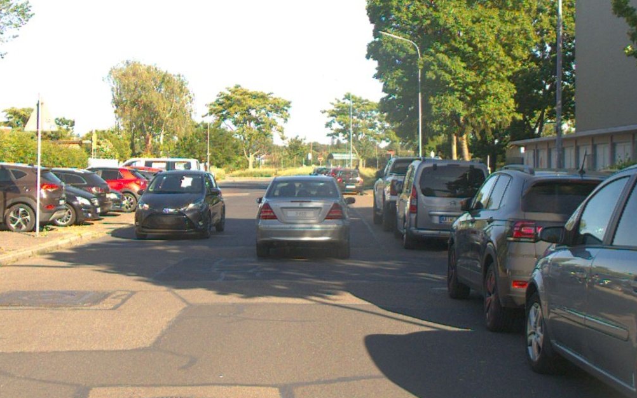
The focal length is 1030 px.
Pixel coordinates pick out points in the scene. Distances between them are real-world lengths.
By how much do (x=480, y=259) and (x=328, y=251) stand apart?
28.4 ft

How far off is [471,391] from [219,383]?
5.73ft

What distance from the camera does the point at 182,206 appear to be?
23.0 metres

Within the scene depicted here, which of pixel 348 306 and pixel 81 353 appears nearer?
pixel 81 353

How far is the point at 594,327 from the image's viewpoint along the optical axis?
6784 mm

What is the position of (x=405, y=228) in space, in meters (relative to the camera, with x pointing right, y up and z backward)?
(1.82, -0.58, -21.83)

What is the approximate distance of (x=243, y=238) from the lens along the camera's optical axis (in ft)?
75.6

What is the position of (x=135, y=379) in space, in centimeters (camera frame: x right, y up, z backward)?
(-132, -124, -737)

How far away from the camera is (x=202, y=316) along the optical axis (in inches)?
423

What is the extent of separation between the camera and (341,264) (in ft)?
56.4

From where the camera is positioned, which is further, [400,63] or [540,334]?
[400,63]

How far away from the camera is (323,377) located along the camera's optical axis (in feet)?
24.7

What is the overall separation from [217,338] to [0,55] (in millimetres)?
25651

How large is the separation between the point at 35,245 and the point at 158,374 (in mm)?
13570

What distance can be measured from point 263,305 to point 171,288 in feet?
7.34

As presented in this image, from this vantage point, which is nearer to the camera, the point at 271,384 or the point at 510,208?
the point at 271,384

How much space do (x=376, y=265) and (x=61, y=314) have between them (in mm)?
7151

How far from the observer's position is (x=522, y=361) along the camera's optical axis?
8717mm

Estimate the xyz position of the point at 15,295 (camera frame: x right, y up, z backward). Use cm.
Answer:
(-373, -113, -1245)

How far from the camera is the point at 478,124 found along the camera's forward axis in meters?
74.1

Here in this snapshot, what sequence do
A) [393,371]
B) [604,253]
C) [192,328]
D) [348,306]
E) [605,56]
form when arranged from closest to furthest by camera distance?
[604,253], [393,371], [192,328], [348,306], [605,56]

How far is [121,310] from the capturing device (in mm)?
11218

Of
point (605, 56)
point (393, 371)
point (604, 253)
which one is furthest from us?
point (605, 56)
